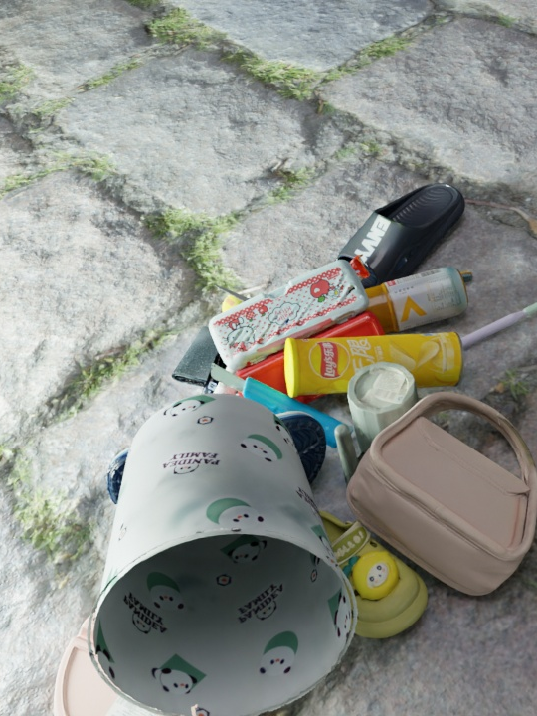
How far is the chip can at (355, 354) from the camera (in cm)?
111.4
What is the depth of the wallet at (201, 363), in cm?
123.3
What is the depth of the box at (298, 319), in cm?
115.5
